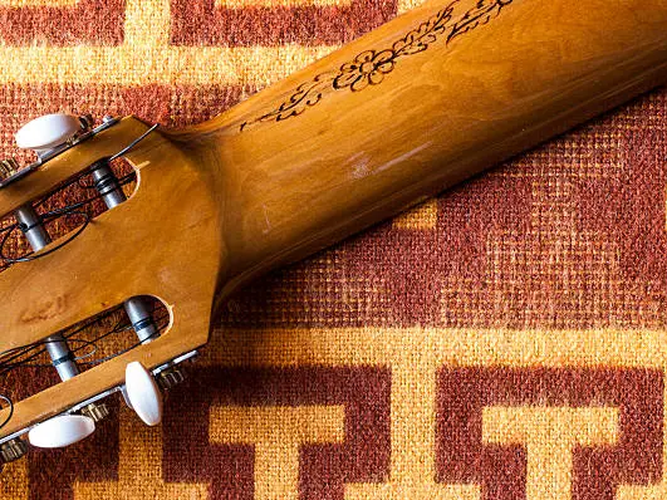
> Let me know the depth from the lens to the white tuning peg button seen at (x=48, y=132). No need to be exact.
around 0.51 m
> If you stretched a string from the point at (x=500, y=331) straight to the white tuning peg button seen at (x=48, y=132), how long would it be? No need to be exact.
around 0.21 m
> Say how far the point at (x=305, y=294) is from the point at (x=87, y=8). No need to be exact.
around 0.16 m
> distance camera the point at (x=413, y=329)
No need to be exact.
around 0.58 m
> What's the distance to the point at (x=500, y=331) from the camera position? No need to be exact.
around 0.58 m
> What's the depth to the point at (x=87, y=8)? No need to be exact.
around 0.58 m
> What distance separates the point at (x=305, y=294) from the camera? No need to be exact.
around 0.58 m
